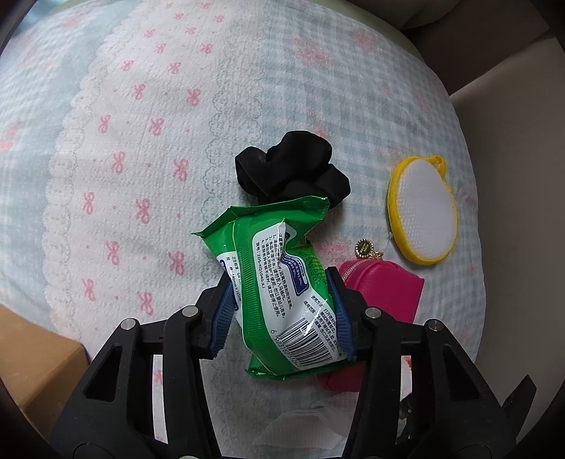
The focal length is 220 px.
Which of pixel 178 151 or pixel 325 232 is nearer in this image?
pixel 178 151

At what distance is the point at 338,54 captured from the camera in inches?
7.61

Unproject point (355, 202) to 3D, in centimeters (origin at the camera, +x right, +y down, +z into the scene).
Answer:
(5.9, -1.1, 17.0)

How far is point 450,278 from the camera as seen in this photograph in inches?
7.94

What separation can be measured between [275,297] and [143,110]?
158mm

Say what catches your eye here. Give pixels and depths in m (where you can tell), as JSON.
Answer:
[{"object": "green wipes pack", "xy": [282, 300], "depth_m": 0.088}, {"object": "black scrunchie", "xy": [292, 169], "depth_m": 0.115}, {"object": "magenta pouch", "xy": [381, 286], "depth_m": 0.125}, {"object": "yellow-rimmed mesh sponge", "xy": [422, 215]}]

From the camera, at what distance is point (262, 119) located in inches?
6.08

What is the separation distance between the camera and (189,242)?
0.13 m

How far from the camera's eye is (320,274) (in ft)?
0.34

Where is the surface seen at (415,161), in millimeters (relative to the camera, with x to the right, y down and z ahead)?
(126, -53, 177)

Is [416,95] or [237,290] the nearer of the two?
[237,290]

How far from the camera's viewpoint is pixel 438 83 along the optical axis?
10.51 inches

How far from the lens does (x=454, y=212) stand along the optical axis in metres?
0.19

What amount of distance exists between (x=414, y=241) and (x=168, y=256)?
0.19 meters

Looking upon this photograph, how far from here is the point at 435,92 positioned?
10.05 inches

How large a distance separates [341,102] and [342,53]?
84 millimetres

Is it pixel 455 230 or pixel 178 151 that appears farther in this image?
pixel 455 230

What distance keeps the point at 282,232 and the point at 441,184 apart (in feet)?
0.64
